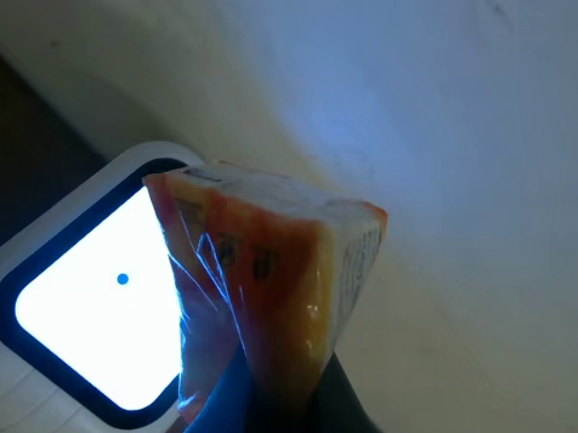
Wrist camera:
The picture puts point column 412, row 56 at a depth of 146 mm.
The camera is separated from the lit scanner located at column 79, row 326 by 133 mm.
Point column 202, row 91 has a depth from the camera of 184 mm.
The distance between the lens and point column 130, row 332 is 144 mm.
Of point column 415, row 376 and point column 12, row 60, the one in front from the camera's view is point column 12, row 60.
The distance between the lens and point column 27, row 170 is 196 mm.
